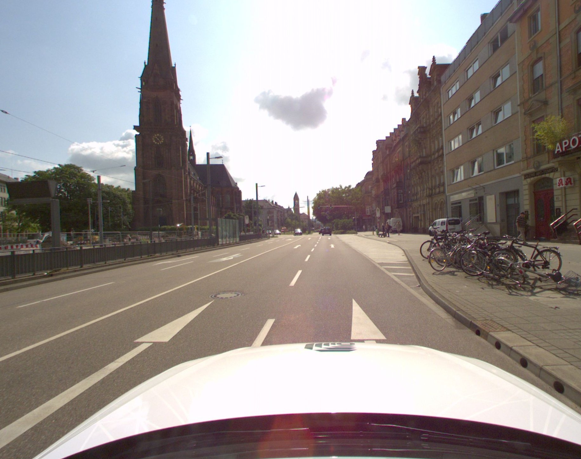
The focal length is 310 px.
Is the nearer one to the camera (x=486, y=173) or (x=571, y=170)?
(x=571, y=170)

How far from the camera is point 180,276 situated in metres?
11.1

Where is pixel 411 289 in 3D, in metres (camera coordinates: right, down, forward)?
(2.96, 1.43, 7.17)

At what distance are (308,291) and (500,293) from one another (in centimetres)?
409

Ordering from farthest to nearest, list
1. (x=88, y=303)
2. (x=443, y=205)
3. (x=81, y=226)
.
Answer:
(x=81, y=226) → (x=443, y=205) → (x=88, y=303)

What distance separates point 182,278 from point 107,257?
7.71 meters

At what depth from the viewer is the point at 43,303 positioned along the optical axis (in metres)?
8.02

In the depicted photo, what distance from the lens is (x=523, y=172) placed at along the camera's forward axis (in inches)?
745

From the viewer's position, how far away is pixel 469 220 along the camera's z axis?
27655 millimetres

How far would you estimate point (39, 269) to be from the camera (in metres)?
12.5

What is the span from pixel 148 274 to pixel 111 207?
3239 inches

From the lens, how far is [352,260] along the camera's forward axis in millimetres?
13727

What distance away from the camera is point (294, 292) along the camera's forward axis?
7332 millimetres

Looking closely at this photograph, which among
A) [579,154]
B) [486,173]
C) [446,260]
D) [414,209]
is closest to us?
[446,260]

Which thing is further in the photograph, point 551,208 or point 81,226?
point 81,226

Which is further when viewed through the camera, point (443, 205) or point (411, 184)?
point (411, 184)

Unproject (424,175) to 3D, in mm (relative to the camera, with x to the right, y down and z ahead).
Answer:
(17905, -7004, 38881)

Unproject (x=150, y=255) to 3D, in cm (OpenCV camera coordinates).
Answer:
(-833, 156, 1998)

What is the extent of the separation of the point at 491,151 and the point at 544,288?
21961 mm

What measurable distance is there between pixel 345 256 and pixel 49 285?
1163 centimetres

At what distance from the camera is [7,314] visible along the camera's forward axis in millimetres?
7093

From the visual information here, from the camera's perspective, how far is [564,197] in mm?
15687

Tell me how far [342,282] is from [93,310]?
5580 millimetres
